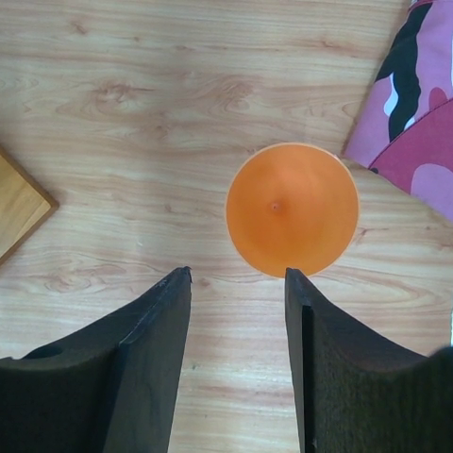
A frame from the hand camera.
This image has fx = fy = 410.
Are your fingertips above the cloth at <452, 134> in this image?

No

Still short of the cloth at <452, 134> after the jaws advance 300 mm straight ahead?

No

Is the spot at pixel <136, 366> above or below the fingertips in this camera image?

Below

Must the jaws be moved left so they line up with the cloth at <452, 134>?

No

